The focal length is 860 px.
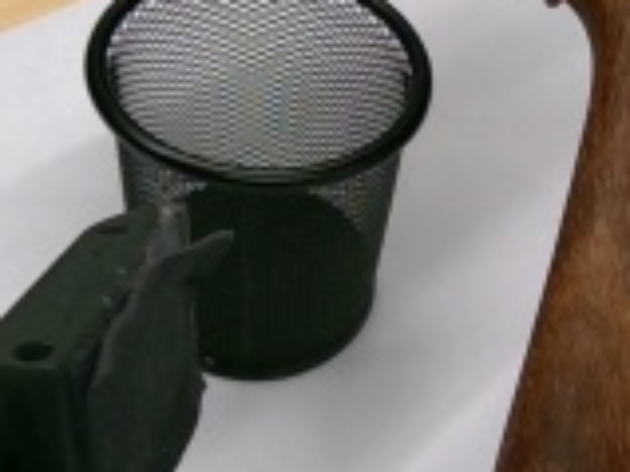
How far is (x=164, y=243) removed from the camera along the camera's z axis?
0.315 feet

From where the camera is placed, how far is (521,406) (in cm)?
11.5

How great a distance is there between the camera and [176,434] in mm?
96

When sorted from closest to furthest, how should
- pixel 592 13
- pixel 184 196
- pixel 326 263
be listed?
pixel 592 13 → pixel 184 196 → pixel 326 263

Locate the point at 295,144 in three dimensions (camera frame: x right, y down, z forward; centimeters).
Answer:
(-0.6, -3.0, 28.5)

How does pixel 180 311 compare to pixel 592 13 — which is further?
pixel 592 13

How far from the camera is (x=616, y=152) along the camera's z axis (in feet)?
0.40

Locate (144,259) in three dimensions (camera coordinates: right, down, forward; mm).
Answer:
(-17, 3, 91)

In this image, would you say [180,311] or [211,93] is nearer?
[180,311]

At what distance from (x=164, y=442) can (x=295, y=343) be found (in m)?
0.18

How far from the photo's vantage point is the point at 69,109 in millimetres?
355

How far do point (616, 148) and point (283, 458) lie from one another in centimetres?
17.2

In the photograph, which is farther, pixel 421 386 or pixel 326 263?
pixel 421 386

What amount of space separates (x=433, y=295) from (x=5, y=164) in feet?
0.55

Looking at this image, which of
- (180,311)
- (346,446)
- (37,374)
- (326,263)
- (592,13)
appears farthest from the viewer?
(346,446)

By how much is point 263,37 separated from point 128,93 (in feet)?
0.16

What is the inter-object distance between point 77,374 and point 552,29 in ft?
1.26

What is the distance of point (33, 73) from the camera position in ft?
1.20

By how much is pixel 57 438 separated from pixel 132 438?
0.01 metres

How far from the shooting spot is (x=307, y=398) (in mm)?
278

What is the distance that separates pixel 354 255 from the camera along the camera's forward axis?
25.3cm

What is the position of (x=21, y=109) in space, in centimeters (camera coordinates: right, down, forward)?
(-11.4, -5.0, 35.3)

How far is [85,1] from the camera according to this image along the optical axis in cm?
39.8
